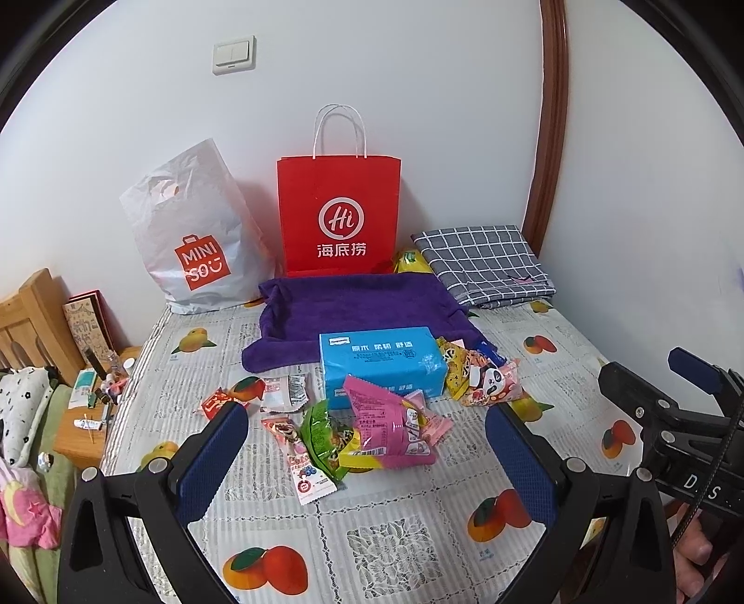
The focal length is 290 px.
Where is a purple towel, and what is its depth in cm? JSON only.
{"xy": [303, 309], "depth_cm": 53.0}
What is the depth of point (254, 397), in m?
0.355
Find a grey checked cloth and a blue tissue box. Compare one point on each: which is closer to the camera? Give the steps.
Grey checked cloth: pixel (487, 267), depth ≈ 63.6 cm
Blue tissue box: pixel (404, 361), depth ≈ 34.6 cm
Compare the depths: 34.6 < 63.6
Closer to the camera: blue tissue box
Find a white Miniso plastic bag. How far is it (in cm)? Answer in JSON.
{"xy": [197, 235], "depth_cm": 41.7}
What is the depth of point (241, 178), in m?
0.505
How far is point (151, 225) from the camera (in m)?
0.372
